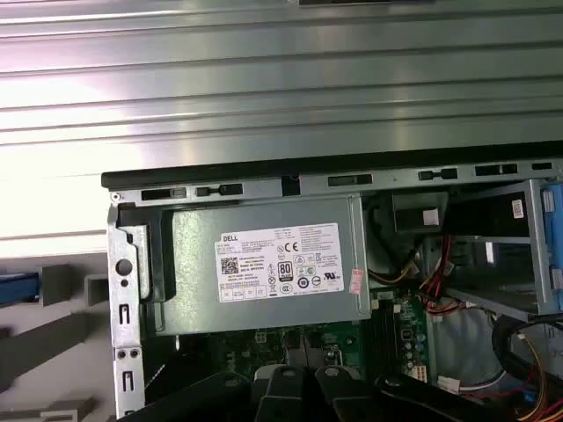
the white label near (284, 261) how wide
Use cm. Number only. 4
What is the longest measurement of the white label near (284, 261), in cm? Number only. 8
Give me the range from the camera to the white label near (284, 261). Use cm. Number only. 22
